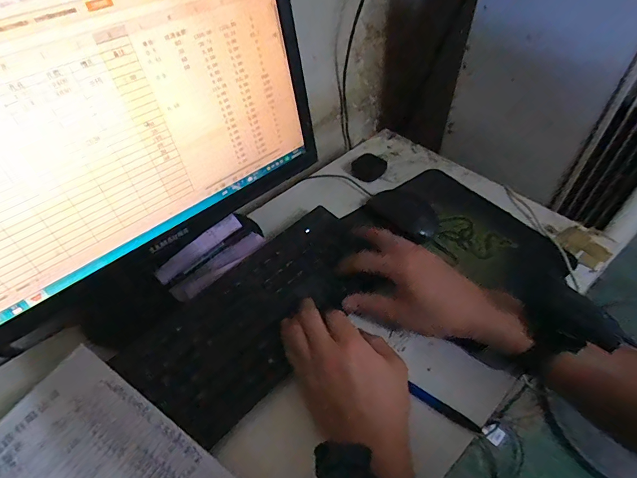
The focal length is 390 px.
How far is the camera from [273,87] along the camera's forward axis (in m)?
0.440

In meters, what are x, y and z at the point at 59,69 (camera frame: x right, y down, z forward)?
(-0.202, -0.132, 0.305)

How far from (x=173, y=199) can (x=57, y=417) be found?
227 mm

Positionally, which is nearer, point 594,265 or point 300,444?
point 300,444

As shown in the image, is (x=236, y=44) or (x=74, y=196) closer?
(x=74, y=196)

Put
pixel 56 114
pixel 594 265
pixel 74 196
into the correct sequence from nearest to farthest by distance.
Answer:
pixel 56 114 → pixel 74 196 → pixel 594 265

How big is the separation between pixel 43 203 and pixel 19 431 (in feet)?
0.671

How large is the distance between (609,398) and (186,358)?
0.509 metres

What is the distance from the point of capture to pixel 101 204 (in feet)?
1.203

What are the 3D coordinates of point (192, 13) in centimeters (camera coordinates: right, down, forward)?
(-11.4, -20.5, 35.4)

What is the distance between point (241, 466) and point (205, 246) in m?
0.264

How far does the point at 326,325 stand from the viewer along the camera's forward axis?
38.6 cm

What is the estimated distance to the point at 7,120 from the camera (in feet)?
0.969

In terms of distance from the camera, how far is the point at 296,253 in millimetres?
487

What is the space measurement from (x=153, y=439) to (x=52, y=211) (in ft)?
0.721

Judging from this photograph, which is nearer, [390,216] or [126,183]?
[126,183]

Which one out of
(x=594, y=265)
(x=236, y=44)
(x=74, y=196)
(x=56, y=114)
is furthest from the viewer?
(x=594, y=265)

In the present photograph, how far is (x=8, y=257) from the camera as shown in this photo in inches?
13.10

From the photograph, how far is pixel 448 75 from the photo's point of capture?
0.792 m

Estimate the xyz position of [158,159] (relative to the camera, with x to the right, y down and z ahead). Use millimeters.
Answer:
(-157, -79, 384)

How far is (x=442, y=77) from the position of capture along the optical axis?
0.809 meters

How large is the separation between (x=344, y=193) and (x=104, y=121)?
0.340 meters

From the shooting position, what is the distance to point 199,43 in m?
0.369
